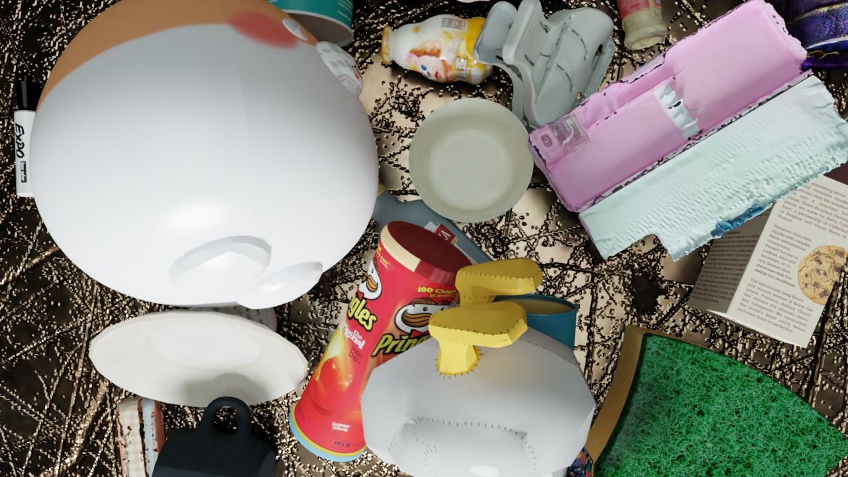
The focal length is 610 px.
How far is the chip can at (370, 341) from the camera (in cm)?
55.3
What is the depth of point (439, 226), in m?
0.575
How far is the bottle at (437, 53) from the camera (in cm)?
59.1
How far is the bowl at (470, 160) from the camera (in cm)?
58.7
